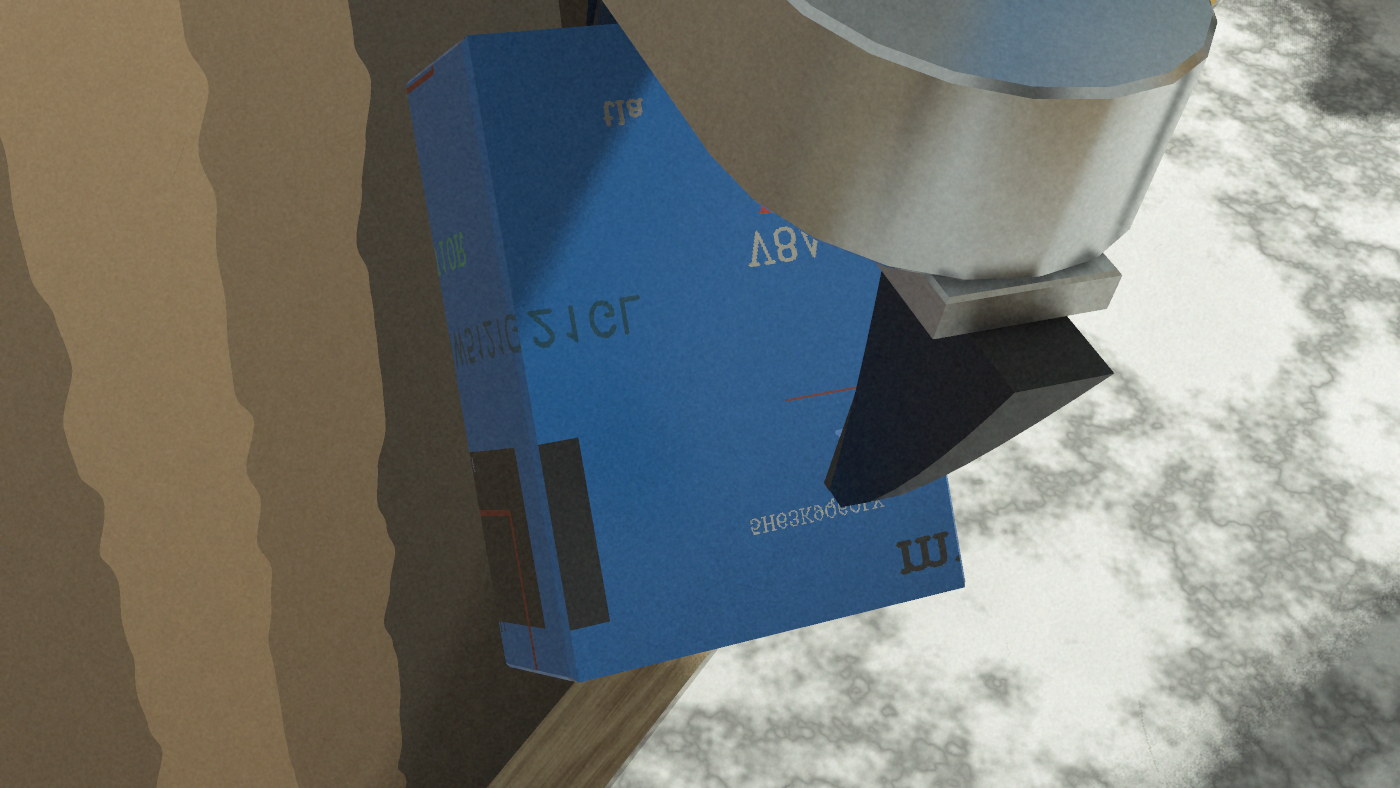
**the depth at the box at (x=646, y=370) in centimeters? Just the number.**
25.8

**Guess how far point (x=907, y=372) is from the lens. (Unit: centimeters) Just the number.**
21.3

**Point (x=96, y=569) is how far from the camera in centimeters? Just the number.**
88.3

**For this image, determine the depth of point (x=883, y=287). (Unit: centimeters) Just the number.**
21.3

